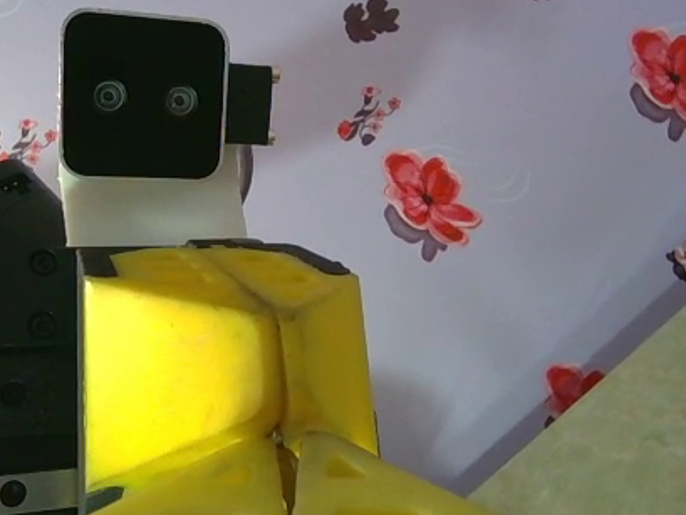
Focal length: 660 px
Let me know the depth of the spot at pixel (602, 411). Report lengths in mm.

592

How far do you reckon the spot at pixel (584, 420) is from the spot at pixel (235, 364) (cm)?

57.4

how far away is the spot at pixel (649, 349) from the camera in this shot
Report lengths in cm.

61.4

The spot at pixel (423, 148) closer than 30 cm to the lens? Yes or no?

No.

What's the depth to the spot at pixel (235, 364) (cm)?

9.0

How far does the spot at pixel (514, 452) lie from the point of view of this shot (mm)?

718

